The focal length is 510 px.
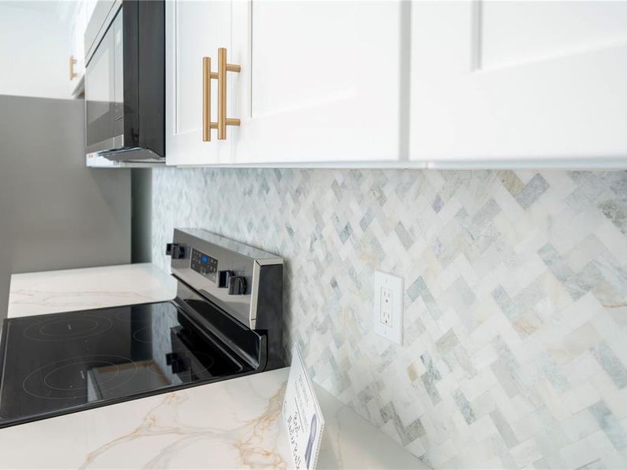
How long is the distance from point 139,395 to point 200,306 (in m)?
0.50

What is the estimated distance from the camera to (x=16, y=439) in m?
0.85

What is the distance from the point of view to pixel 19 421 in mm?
907

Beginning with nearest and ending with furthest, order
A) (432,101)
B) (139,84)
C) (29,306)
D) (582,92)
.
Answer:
(582,92) → (432,101) → (139,84) → (29,306)

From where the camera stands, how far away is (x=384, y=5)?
1.50ft

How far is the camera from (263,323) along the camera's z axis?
3.93 ft

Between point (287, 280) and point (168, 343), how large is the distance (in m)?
0.40

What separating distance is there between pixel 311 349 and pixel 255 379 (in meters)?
0.14

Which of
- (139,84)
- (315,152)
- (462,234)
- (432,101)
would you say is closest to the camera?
(432,101)

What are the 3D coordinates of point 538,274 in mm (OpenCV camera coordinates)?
(286, 50, 653)

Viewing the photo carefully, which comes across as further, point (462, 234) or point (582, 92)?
point (462, 234)

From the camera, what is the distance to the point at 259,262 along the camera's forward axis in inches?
47.1

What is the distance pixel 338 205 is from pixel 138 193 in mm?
1921

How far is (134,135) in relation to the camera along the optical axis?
3.55 ft

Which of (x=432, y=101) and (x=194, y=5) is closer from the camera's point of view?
(x=432, y=101)

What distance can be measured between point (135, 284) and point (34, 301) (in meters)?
0.38

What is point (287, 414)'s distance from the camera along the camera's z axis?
0.91m

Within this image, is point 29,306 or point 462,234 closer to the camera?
point 462,234

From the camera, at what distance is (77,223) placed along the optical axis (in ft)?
7.84

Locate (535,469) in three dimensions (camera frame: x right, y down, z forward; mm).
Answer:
(288, 304, 668)

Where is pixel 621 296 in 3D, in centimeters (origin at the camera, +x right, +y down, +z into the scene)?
(34, 7, 56)

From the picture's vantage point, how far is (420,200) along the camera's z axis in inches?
33.0

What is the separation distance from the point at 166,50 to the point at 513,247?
0.82 meters
